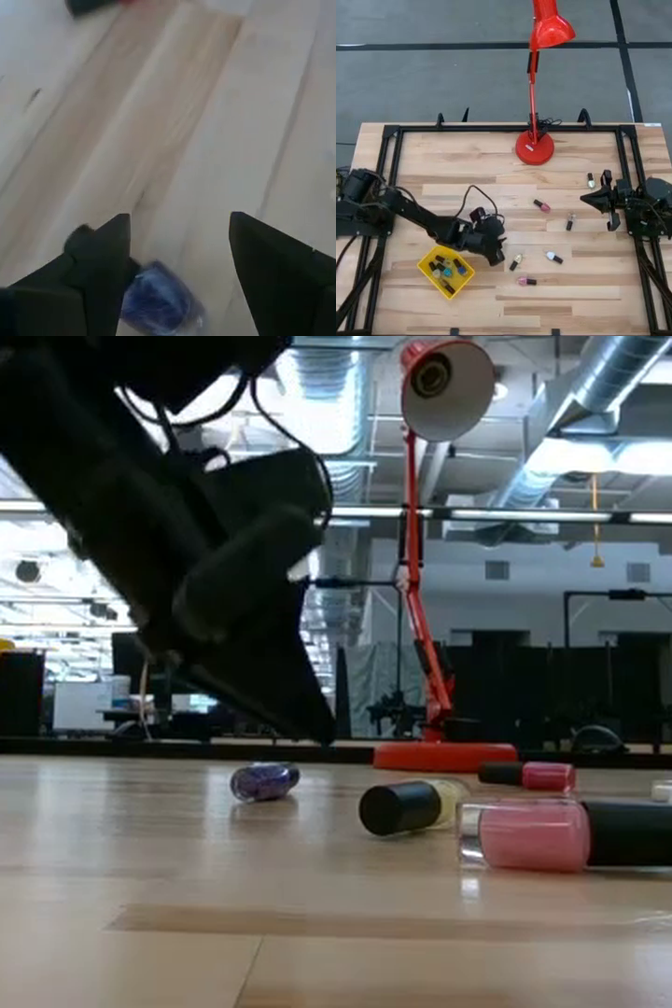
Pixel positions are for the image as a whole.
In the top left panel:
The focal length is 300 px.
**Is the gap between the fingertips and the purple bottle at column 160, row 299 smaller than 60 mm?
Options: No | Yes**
Yes

